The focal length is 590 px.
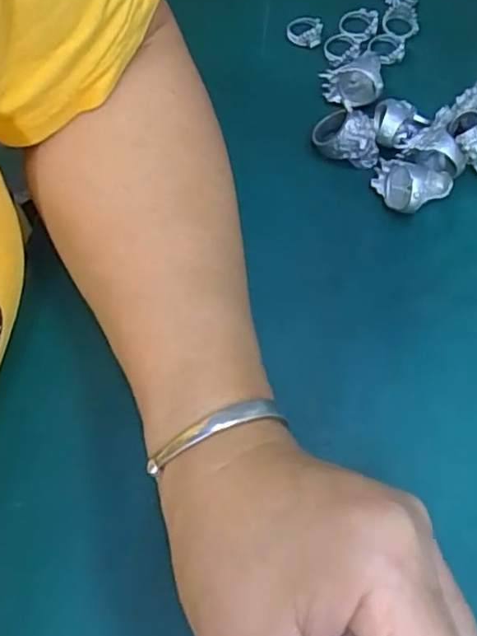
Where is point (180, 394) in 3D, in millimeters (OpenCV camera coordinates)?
(-19, 24, 209)

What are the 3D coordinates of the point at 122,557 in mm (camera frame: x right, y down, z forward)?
(-44, 92, 262)

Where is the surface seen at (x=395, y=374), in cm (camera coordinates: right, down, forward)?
(7.4, 2.5, 27.5)

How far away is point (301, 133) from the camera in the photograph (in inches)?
12.24

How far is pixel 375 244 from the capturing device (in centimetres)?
29.3

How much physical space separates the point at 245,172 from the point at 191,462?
158 mm

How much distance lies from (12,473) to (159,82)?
174mm

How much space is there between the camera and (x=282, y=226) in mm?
295

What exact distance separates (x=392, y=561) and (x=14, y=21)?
0.193m

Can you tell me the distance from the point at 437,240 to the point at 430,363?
64 millimetres

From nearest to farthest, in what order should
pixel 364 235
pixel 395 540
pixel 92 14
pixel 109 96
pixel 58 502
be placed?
pixel 395 540
pixel 92 14
pixel 109 96
pixel 58 502
pixel 364 235

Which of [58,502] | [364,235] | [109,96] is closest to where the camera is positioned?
[109,96]

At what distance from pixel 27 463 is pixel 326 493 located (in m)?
0.147

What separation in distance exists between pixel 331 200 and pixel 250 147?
0.172 ft

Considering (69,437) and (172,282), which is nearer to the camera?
(172,282)

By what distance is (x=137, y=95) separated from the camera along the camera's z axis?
23.6 centimetres

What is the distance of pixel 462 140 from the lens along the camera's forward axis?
26.8cm

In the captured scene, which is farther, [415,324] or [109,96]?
[415,324]

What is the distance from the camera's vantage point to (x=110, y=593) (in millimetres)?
260

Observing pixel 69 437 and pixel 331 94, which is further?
pixel 331 94

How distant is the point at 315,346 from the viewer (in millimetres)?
282

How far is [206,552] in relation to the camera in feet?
0.598

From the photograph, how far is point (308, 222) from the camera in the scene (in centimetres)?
29.7
